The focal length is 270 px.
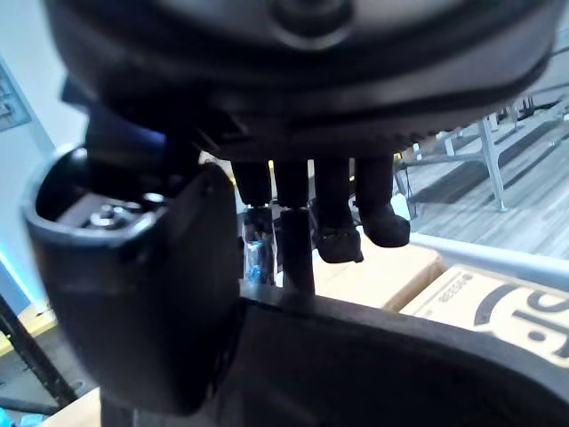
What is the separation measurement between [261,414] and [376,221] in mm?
74

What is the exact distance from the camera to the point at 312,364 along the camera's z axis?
0.226 feet

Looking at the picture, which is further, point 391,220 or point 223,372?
point 391,220

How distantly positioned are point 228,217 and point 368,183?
59mm

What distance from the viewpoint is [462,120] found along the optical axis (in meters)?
0.061

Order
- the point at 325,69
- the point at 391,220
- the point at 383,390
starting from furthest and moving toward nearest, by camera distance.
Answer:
the point at 391,220
the point at 383,390
the point at 325,69

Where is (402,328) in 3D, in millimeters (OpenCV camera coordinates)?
(28, 27, 67)

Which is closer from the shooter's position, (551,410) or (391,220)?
(551,410)

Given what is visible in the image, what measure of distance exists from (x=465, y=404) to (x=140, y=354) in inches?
2.66

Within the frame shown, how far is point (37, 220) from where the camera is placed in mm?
46

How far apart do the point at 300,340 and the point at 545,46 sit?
3.27 inches

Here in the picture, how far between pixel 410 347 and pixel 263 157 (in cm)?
5.6

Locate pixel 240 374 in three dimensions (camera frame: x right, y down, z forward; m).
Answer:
(-0.013, 0.041, 0.071)

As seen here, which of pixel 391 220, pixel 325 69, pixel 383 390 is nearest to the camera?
pixel 325 69

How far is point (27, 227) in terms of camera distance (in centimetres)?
4.7

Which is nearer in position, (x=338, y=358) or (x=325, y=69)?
(x=325, y=69)

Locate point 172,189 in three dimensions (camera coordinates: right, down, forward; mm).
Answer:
(-23, -6, 53)

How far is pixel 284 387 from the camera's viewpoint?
0.070m

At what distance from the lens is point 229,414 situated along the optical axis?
2.76 inches

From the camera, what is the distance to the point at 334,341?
0.069 meters

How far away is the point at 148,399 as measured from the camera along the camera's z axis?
0.200 ft

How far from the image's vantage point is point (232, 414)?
70 mm

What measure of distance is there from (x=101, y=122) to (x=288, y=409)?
0.080m
